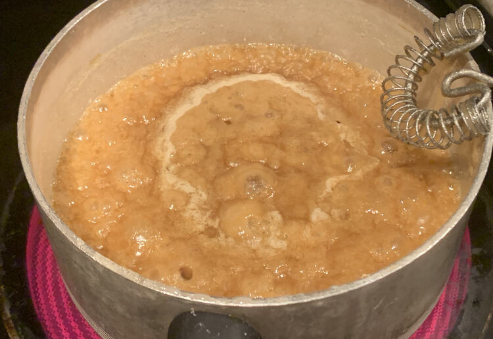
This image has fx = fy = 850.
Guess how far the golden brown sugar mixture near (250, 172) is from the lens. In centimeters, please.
35.0 cm
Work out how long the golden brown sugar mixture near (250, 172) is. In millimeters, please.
165 mm
